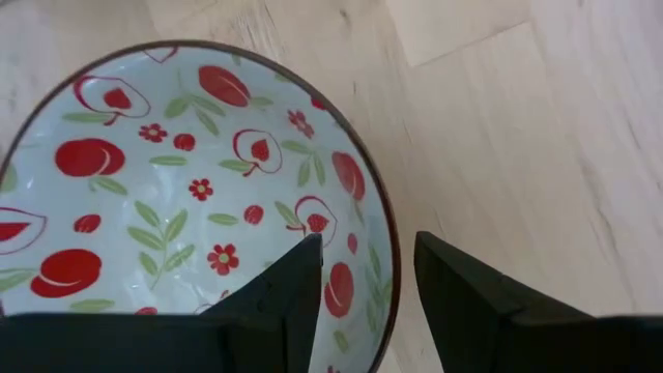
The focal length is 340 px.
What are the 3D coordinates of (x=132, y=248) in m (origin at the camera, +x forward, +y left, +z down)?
(0.128, 0.077, 0.023)

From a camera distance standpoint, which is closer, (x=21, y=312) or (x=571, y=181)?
(x=21, y=312)

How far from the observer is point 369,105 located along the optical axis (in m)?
0.131

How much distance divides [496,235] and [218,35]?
0.450 feet

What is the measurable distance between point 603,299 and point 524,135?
0.069 meters

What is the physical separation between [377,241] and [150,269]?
96 mm

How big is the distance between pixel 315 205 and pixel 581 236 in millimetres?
101

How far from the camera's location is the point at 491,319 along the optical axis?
0.205ft

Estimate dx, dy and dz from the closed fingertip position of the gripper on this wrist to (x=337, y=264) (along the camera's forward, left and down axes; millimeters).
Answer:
(8, 9, 8)

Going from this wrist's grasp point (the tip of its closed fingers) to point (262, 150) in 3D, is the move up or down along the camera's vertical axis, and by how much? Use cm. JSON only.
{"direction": "up", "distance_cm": 3.2}

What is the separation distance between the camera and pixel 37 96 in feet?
0.486

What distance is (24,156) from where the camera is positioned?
3.76 inches

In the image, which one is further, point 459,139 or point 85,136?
point 459,139

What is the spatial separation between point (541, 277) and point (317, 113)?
0.108 meters

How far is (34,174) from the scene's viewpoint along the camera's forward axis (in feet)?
0.325

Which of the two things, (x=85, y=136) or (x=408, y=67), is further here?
(x=408, y=67)

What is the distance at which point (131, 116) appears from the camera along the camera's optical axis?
0.346ft

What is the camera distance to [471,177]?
0.421ft

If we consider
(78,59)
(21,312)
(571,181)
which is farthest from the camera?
(78,59)

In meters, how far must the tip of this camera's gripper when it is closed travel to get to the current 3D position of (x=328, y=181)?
0.024

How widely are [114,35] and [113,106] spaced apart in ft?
0.212

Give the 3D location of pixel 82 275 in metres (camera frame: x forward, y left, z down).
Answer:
(0.115, 0.087, 0.030)

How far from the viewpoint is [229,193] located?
13.4 cm

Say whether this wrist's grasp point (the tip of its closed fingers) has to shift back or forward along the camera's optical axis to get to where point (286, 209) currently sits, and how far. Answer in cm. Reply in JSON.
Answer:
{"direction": "forward", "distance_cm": 2.4}

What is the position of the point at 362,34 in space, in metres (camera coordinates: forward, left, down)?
(0.130, -0.011, -0.060)

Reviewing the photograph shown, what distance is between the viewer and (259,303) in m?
0.062

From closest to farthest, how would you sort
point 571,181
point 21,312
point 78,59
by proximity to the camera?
1. point 21,312
2. point 571,181
3. point 78,59
